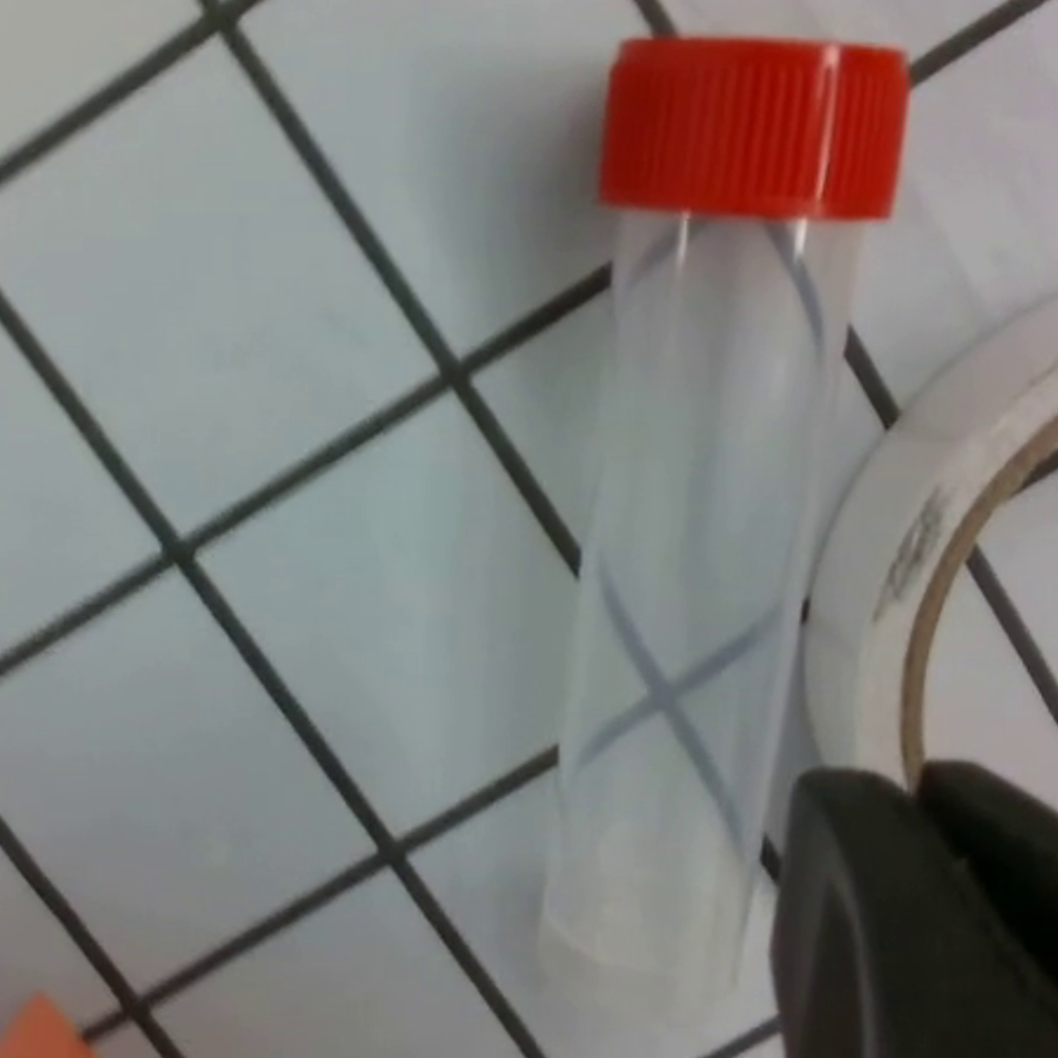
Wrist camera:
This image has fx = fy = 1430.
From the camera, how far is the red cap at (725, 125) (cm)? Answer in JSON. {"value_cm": 13.5}
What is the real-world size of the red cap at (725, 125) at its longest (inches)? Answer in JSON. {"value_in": 1.1}
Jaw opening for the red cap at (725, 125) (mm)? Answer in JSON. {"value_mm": 16}
